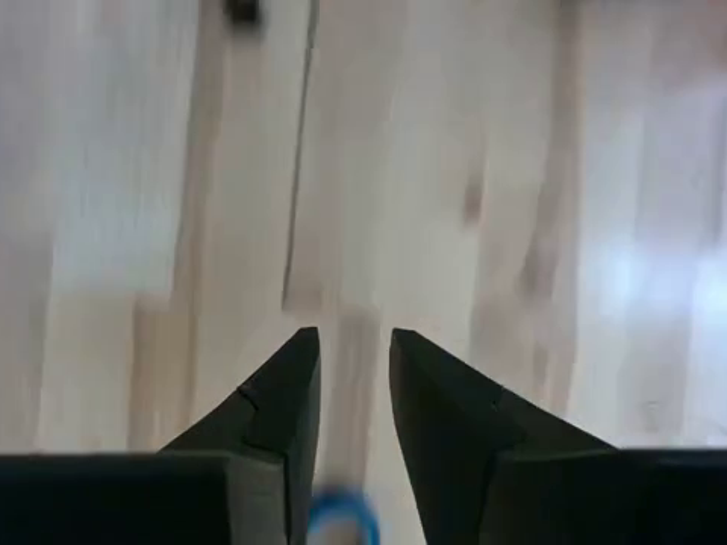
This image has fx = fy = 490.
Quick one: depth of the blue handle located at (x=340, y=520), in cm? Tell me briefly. In this image, the depth of the blue handle located at (x=340, y=520) is roughly 20.8 centimeters.
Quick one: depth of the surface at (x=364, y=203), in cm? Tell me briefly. In this image, the depth of the surface at (x=364, y=203) is roughly 20.7 centimeters.
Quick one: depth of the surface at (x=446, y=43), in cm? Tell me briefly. In this image, the depth of the surface at (x=446, y=43) is roughly 21.7 centimeters.
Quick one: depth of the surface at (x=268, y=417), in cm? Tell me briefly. In this image, the depth of the surface at (x=268, y=417) is roughly 6.5 centimeters.
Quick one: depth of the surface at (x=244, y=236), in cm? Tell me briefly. In this image, the depth of the surface at (x=244, y=236) is roughly 19.0 centimeters.
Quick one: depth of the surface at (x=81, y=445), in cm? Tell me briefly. In this image, the depth of the surface at (x=81, y=445) is roughly 17.2 centimeters.
